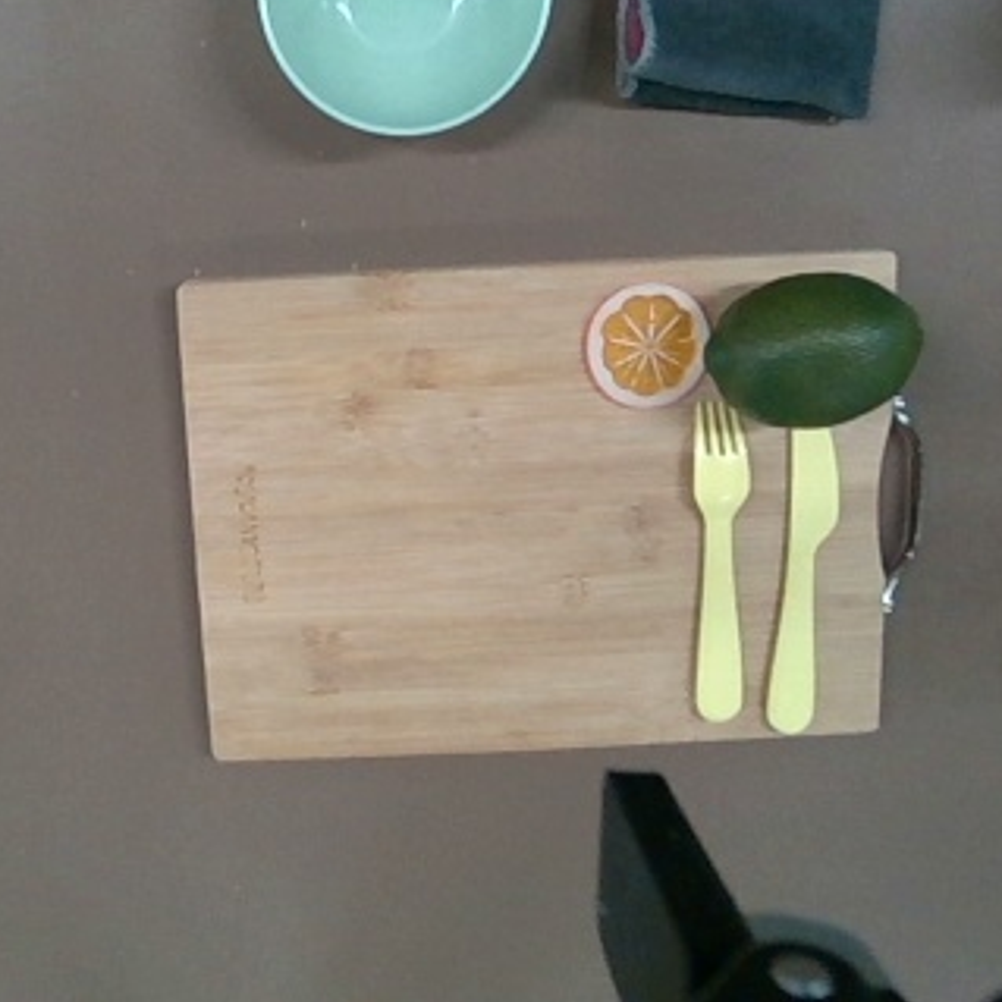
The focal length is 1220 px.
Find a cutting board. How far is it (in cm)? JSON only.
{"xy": [447, 548], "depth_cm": 57.7}
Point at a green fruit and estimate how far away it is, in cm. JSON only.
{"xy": [811, 350], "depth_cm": 49.8}
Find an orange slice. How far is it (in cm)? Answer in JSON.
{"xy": [645, 337], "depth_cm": 55.2}
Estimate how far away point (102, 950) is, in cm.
63.1
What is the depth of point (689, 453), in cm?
56.5
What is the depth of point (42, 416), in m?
0.58
